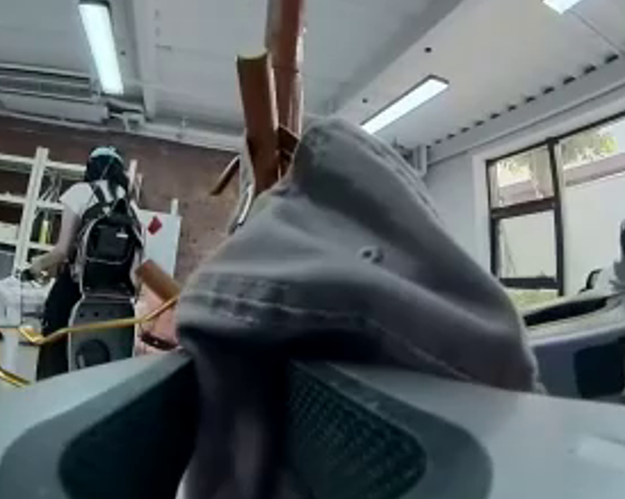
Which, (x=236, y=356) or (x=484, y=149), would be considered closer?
(x=236, y=356)

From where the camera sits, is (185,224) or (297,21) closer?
(297,21)

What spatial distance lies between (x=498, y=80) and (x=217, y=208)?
3.351m

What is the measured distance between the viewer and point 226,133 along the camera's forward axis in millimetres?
3871

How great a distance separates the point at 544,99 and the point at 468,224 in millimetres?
1710

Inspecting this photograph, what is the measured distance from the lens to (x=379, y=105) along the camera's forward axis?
3569 millimetres

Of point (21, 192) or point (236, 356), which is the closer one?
point (236, 356)

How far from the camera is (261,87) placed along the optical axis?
5.87 inches

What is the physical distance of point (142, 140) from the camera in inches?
145.09

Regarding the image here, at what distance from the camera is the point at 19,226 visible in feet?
8.903

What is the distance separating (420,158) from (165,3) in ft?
12.544

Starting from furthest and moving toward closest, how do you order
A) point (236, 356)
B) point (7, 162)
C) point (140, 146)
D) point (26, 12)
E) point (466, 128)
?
point (466, 128), point (140, 146), point (7, 162), point (26, 12), point (236, 356)

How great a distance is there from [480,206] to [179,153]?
3801mm

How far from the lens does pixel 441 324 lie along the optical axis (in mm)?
103

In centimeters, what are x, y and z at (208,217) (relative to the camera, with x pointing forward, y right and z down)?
(402.4, -124.5, -36.8)

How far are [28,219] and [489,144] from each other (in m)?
5.280

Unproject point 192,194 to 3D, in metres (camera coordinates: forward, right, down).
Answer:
(3.941, -1.435, -0.641)

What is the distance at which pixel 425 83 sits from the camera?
8.072 ft

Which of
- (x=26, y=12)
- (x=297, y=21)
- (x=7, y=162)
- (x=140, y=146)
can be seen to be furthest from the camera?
(x=140, y=146)

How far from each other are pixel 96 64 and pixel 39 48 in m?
1.037

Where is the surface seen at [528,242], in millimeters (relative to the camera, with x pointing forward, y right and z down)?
(4008, 2585, -3)

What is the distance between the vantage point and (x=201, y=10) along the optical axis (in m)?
2.040

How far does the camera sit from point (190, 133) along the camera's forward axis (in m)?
3.680
